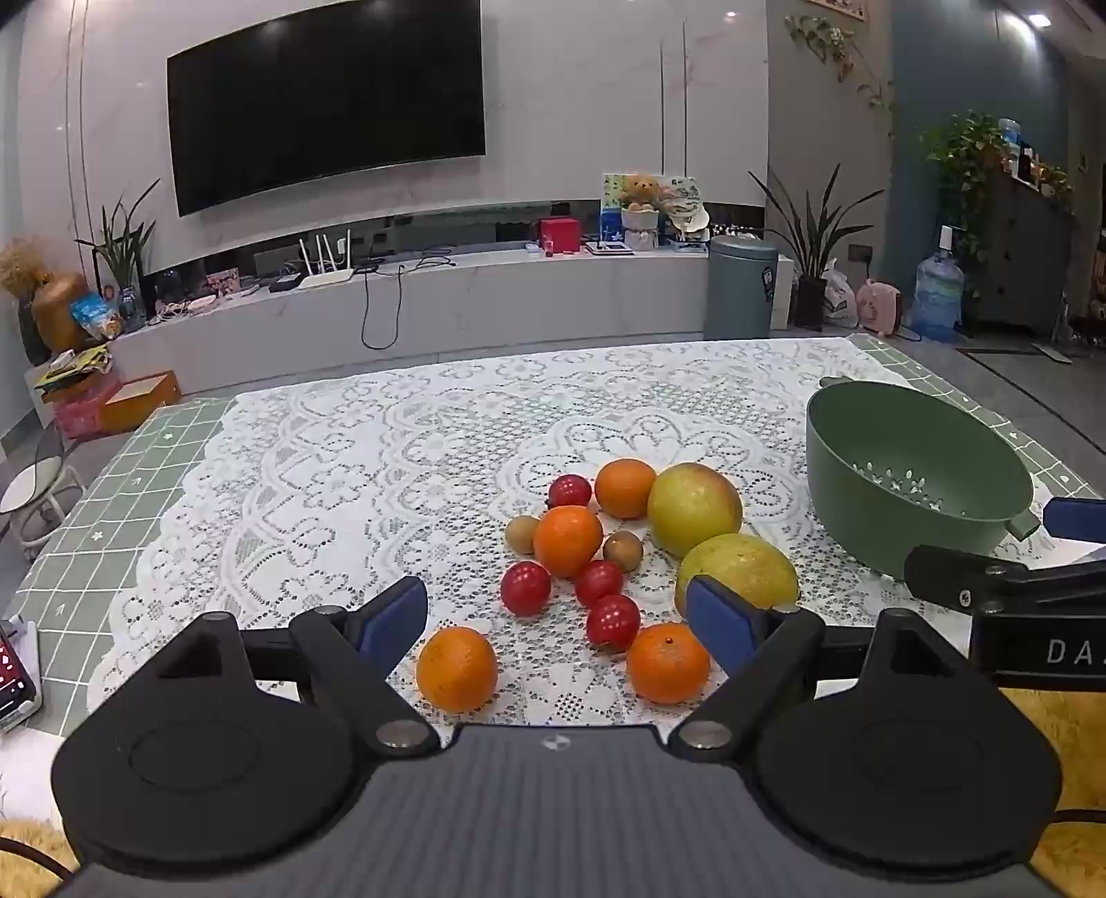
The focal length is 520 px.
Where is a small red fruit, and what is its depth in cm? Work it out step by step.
Location: (601, 578)
Edge pixels: (575, 592), (621, 568)
Span in the image = √((621 − 575)² + (592 − 568)²) = 52 px
Physical span ≈ 3.1 cm
Depth = focal length × physical span ÷ span in the image = 520 × 3.1 ÷ 52 = 31.0 cm
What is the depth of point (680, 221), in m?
1.863
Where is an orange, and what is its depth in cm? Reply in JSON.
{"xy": [455, 671], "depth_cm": 23.7}
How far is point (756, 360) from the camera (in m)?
0.650
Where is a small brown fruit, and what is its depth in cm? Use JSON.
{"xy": [623, 550], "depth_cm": 32.8}
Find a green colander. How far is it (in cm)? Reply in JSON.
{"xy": [904, 469], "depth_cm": 40.1}
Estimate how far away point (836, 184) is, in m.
1.890
